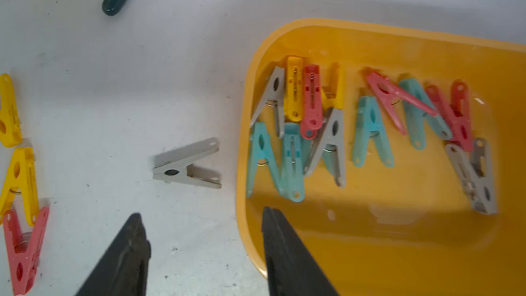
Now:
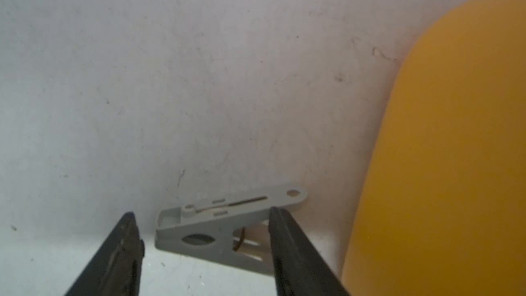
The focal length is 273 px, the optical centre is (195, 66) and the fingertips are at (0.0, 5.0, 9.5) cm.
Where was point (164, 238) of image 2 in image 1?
[156, 174]
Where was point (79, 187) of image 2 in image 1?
[117, 159]
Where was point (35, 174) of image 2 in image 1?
[97, 156]
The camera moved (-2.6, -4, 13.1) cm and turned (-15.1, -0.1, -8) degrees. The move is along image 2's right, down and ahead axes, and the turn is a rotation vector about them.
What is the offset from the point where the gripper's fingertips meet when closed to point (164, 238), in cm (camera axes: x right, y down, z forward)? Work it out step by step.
Match in image 1: (156, 174)
Lens distortion: small
With the camera's turn undone = (156, 174) rotated by (15.1, 0.1, 8) degrees = (150, 91)
Disparity in y = 91 - 238 = -147 px
Pixels from centre = 91 - 66 = 25 px
Depth = (focal length * move down - pixels from centre * move ahead) / disparity = (273 * (-4) - 25 * 13.1) / (-147) = (-1092 - 327.5) / (-147) = -1419.5 / (-147) = 9.7 cm
Right of the camera ≈ -1.1 cm
Down from the camera ≈ 5.7 cm
Offset = (right, down, depth) - fingertips = (-1.1, 5.7, 9.7) - (0.0, 5.0, 9.5) = (-1.1, 0.7, 0.2) cm
If I closed now, would that point be between the fingertips? yes
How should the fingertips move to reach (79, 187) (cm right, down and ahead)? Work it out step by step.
Match in image 1: (117, 159)
Lens distortion: small
With the camera's turn undone = (117, 159) rotated by (15.1, 0.1, 8) degrees = (114, 73)
Disparity in y = 73 - 187 = -114 px
Pixels from centre = 73 - 66 = 7 px
Depth = (focal length * move down - pixels from centre * move ahead) / disparity = (273 * (-4) - 7 * 13.1) / (-114) = (-1092 - 91.7) / (-114) = -1183.7 / (-114) = 10.4 cm
Right of the camera ≈ -4.4 cm
Down from the camera ≈ 4.3 cm
Offset = (right, down, depth) - fingertips = (-4.4, 4.3, 10.4) - (0.0, 5.0, 9.5) = (-4.4, -0.7, 0.9) cm
If I closed now, would that point be between the fingertips? maybe
